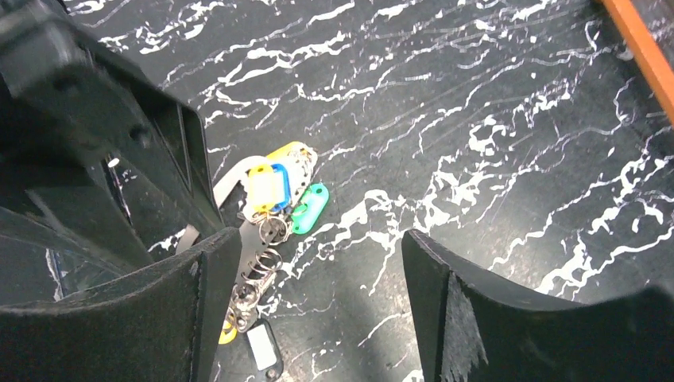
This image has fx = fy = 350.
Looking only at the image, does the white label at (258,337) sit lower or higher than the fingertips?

Lower.

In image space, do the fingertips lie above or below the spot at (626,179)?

Below.

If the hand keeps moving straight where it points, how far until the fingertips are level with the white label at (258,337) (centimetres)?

0.5 centimetres.

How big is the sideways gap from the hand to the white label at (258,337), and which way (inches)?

Left 2.1 inches.

